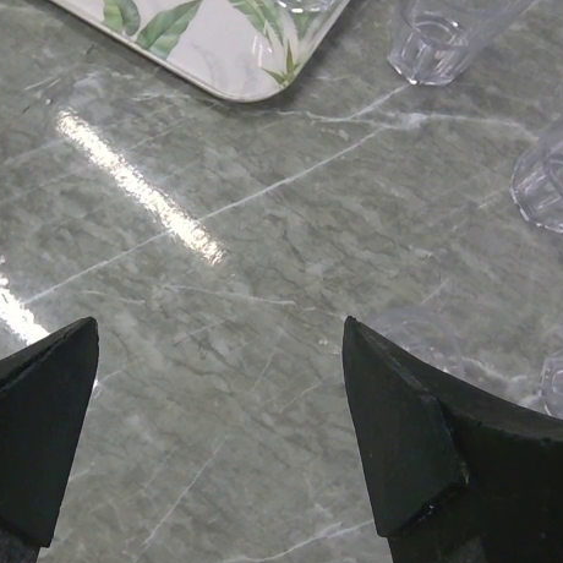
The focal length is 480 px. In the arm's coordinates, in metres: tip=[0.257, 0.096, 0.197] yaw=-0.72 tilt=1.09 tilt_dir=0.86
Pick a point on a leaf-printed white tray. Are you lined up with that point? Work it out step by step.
Leaf-printed white tray: pixel (220, 34)
Where the gripper would land, going straight down: (237, 355)
Gap right in the image ≈ -0.013 m
Gap up in the image ≈ 0.248 m
Image right, in the arm's axes = (cos(yaw), sin(yaw)) = (cos(-0.72), sin(-0.72)) = (0.752, -0.659)
Image up, in the arm's axes = (-sin(yaw), cos(yaw)) = (0.659, 0.752)
Move = gap right × image right + gap up × image up = -0.013 × (0.752, -0.659) + 0.248 × (0.659, 0.752) = (0.154, 0.195) m
New position = tip + move = (0.257, 0.096) + (0.154, 0.195) = (0.411, 0.291) m
Distance to move = √(0.154² + 0.195²) = 0.248 m
Lined up (within 0.02 m)? 0.248 ≥ 0.02, so no
